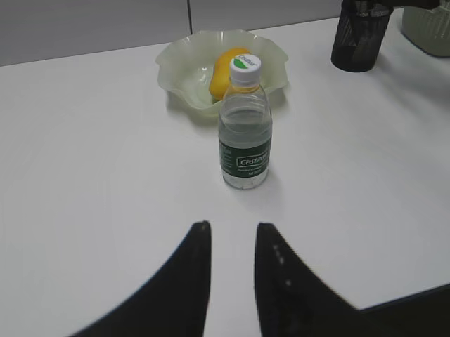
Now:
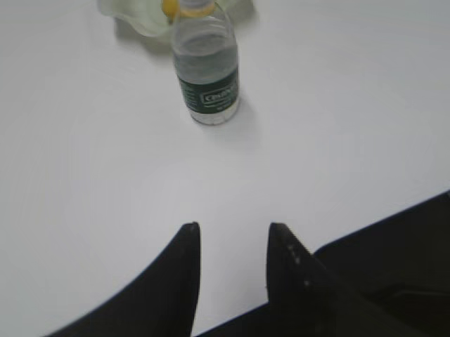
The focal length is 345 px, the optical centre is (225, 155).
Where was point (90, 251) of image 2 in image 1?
[115, 288]
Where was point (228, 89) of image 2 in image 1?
[261, 157]
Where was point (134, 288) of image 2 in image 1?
on the gripper
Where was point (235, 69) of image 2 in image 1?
[268, 141]
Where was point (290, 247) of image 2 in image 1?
on the gripper
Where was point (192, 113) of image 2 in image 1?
[225, 176]
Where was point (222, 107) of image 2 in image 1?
[253, 172]
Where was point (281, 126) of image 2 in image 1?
[304, 197]
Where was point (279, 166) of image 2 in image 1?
[300, 232]
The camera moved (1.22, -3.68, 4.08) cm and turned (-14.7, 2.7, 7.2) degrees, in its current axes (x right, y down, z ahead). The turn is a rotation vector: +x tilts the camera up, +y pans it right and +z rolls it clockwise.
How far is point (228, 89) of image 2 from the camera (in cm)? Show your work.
Match in image 1: (261, 157)
Lens distortion: small
Corrected for the turn = (261, 157) rotated by (14.7, -2.7, -7.2) degrees = (240, 63)
Parallax in y = 63 - 89 = -26 px
Pixels from centre = 63 - 155 = -92 px
Depth = (focal length × move down - pixels from centre × move ahead) / parallax = (345 × (-3.68) - (-92) × 4.08) / (-26) = (-1269.6 - (-375.36)) / (-26) = -894.24 / (-26) = 34.4 cm
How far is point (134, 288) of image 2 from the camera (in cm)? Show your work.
Match in image 1: it moves with the camera, so can't triangulate
Depth by eye ≈ 7.8 cm
